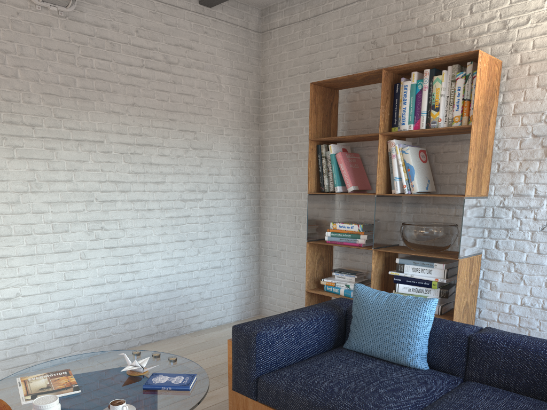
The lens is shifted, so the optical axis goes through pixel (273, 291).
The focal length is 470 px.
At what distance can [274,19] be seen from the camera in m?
4.35

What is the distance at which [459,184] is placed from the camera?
3362 mm

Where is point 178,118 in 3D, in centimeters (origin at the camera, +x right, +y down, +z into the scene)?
(-82, -149, 402)

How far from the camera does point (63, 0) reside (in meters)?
3.11

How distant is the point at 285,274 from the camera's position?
187 inches

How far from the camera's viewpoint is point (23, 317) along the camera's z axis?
339 cm

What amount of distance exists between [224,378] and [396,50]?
280cm

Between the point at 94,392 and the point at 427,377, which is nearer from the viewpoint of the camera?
the point at 94,392

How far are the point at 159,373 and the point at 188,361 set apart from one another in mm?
265

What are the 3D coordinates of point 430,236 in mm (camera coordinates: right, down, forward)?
(1075, -377, 3192)

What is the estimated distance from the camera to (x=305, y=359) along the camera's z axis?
278 cm

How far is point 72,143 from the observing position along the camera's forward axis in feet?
11.3

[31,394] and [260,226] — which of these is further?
[260,226]

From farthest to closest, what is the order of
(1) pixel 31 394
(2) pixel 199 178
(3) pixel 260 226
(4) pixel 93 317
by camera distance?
(3) pixel 260 226
(2) pixel 199 178
(4) pixel 93 317
(1) pixel 31 394

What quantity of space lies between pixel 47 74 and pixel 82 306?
5.56 ft

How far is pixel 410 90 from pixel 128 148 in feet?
7.18

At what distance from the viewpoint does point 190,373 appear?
2.46m

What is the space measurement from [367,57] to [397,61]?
0.29 metres

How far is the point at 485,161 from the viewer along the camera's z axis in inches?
121

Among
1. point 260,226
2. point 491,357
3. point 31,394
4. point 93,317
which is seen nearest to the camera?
point 31,394

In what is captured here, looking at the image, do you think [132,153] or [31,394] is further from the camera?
[132,153]

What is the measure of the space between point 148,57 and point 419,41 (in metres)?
2.10

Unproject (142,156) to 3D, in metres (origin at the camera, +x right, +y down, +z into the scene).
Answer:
(-1.08, -1.12, 3.84)
